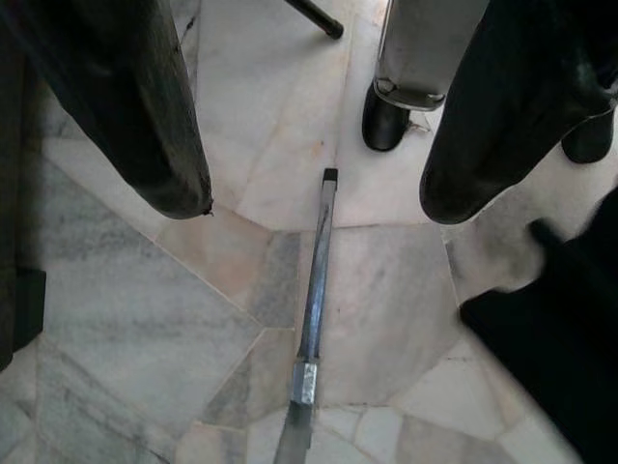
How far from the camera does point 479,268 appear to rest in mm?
619

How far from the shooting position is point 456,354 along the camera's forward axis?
63.7cm

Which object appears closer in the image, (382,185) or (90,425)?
(382,185)

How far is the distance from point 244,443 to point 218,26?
714 mm

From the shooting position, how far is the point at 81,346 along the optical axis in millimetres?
710

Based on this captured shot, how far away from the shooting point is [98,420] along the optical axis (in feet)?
2.38

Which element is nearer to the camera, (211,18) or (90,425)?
(211,18)

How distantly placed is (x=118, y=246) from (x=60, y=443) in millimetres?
413

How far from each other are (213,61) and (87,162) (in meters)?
0.28

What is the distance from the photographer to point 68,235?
0.69 meters

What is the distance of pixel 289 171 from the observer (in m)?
0.63

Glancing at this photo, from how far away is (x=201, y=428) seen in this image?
698 millimetres

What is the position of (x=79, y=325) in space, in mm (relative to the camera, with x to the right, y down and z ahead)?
(-422, 161, 706)

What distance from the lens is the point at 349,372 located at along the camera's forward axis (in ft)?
2.16

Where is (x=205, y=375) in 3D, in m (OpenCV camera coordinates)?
(-0.186, 0.245, 0.687)

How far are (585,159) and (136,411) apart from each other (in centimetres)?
87.2

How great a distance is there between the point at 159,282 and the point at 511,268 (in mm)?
588

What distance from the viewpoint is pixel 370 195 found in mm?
623

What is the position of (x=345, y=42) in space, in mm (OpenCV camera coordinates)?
(56, -305, 603)

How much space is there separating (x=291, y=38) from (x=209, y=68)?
14.1 centimetres

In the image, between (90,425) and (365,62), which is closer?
(365,62)
